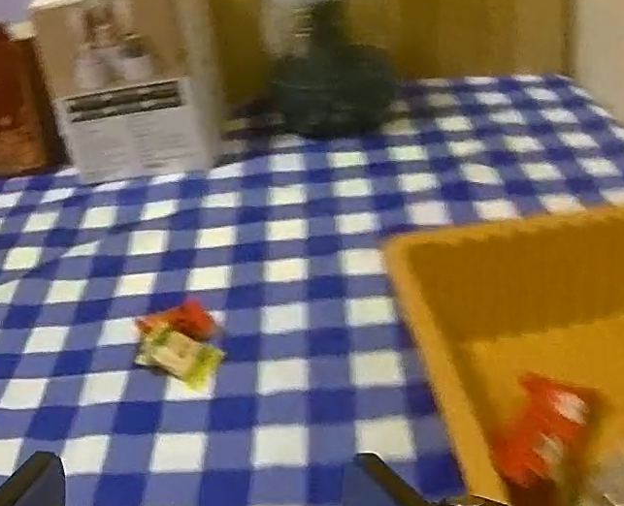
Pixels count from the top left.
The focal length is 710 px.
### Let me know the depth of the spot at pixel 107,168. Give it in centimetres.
66.2 centimetres

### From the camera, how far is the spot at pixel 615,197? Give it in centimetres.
55.5 centimetres

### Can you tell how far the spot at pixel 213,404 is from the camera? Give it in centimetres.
40.4 centimetres

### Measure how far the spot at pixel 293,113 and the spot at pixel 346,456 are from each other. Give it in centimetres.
40.1 centimetres

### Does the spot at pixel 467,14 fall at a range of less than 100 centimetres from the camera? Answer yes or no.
yes

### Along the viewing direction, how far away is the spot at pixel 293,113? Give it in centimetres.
68.5 centimetres

